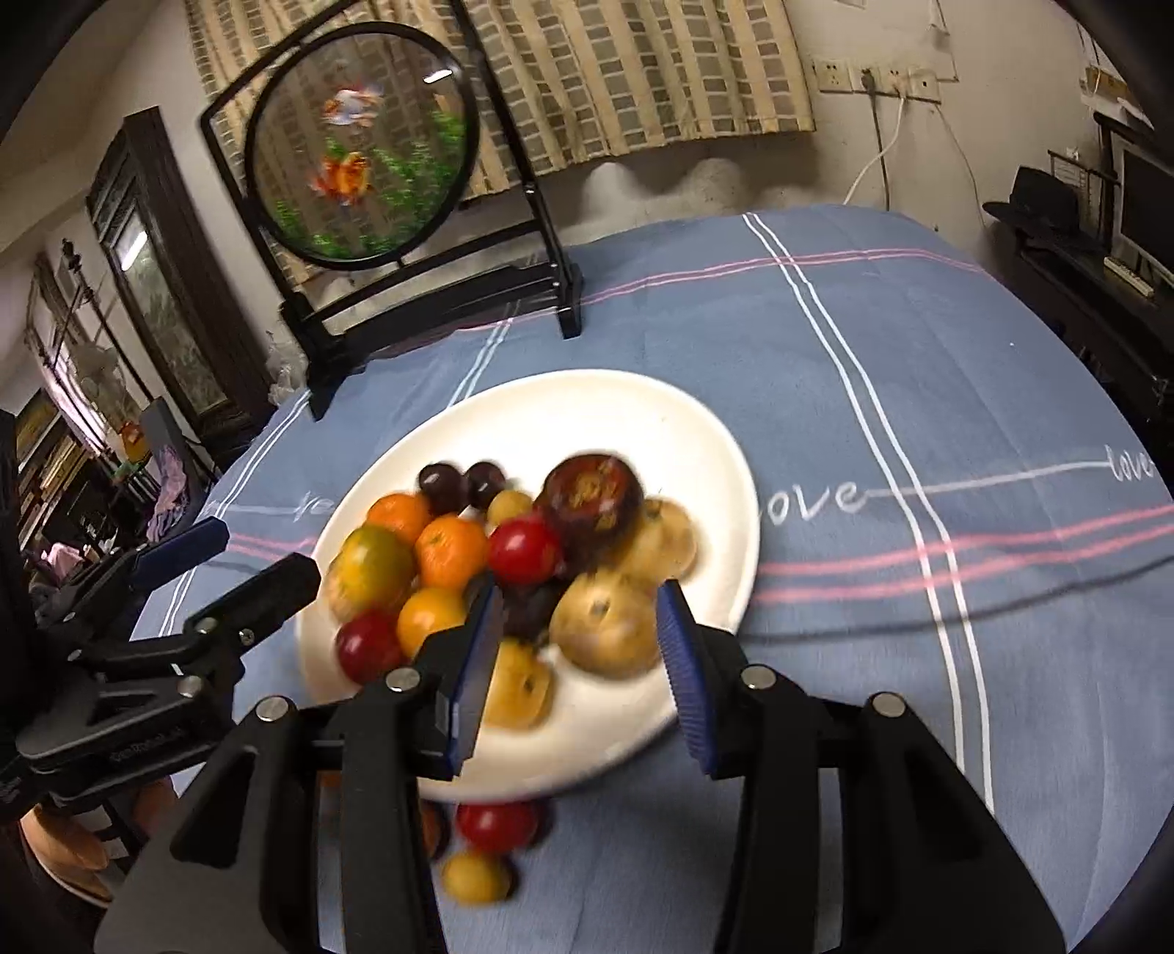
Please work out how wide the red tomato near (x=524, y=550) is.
30 millimeters
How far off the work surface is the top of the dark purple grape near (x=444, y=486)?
50 millimeters
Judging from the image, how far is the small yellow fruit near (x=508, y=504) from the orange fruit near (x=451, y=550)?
40 millimeters
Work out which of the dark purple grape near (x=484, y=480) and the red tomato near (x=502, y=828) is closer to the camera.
the red tomato
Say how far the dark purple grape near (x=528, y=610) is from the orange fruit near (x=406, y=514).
98 millimeters
